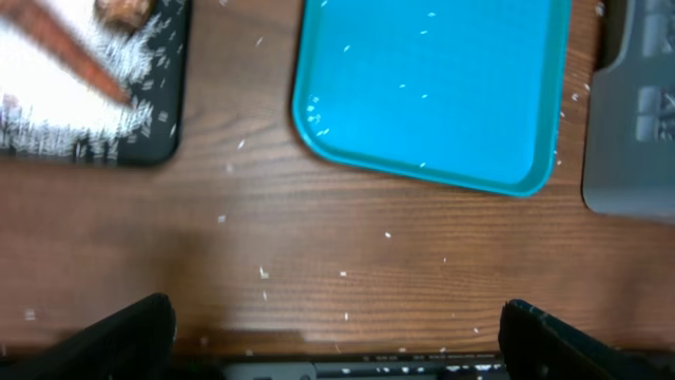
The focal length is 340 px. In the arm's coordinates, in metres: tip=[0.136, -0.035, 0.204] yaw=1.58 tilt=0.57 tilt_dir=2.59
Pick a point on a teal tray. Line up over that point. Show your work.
Teal tray: pixel (429, 74)
Where the gripper would land: (257, 232)
Offset right in the picture ≈ 0.170 m
Offset up in the picture ≈ 0.160 m
Picture right, in the arm's axes = (cos(yaw), sin(yaw)) = (cos(1.58), sin(1.58)) = (-0.009, 1.000)
Picture up, in the arm's axes = (-sin(yaw), cos(yaw)) = (-1.000, -0.009)
Move = offset right * picture right + offset up * picture up = 0.170 * (-0.009, 1.000) + 0.160 * (-1.000, -0.009) = (-0.162, 0.169) m
New position = tip + move = (0.136, -0.035) + (-0.162, 0.169) = (-0.026, 0.134) m
Length of the move = sqrt((-0.162)^2 + 0.169^2) = 0.234 m
Lined up before the move (within 0.02 m)? 0.234 >= 0.02, so no
